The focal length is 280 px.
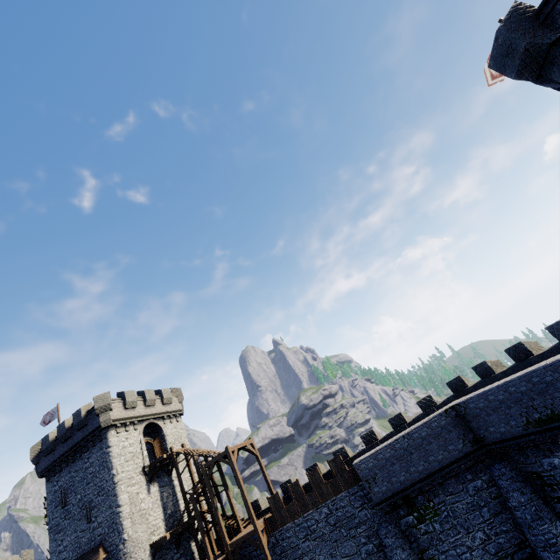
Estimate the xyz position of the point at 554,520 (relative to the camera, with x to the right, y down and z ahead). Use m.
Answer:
(14.62, 12.80, 14.92)

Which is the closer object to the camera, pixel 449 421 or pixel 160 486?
pixel 449 421

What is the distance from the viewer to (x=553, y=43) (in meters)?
8.81

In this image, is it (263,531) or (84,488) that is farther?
(84,488)

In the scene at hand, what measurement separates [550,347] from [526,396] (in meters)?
4.34

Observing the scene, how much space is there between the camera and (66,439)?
28.1 meters

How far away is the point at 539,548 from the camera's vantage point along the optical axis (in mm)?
14828

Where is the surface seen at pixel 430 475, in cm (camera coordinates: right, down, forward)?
(987, 1279, 1831)

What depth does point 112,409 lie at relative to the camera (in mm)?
28016

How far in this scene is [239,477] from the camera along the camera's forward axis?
22.8 meters

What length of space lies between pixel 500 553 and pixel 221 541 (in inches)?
806

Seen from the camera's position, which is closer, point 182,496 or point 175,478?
point 182,496

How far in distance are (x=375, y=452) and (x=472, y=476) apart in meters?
5.76

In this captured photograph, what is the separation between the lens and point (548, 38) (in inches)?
348

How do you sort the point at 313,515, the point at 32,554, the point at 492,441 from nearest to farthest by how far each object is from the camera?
the point at 492,441
the point at 313,515
the point at 32,554

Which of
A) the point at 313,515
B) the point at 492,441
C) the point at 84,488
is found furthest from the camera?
the point at 84,488

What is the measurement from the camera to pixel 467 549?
667 inches

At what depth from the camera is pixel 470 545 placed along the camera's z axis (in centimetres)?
1692

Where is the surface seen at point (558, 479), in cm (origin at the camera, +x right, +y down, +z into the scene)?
(1490, 1064, 1497)

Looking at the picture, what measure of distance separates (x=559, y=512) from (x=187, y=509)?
27.5 meters

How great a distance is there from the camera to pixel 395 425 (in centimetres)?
2358

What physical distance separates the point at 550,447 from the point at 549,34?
18.8m

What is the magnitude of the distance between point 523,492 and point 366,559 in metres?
10.9
